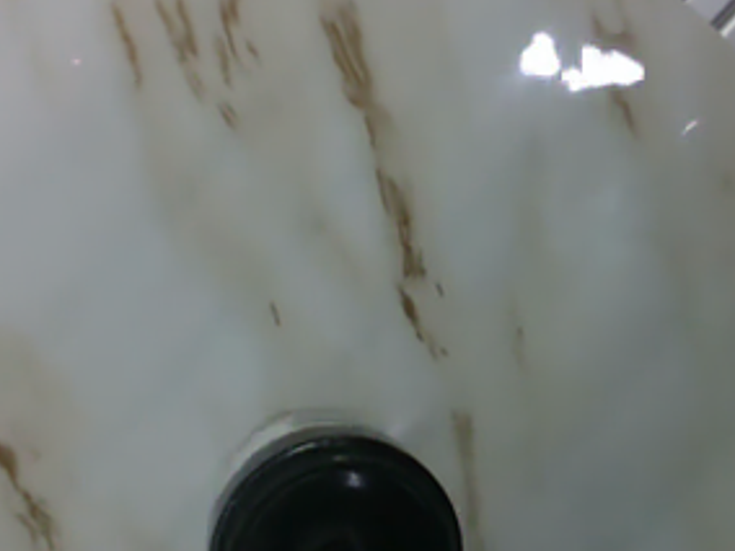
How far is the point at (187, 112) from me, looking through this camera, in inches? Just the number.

16.0

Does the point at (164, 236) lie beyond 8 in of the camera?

Yes.

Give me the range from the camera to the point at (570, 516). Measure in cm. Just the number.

41.0

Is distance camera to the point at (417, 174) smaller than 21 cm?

No.

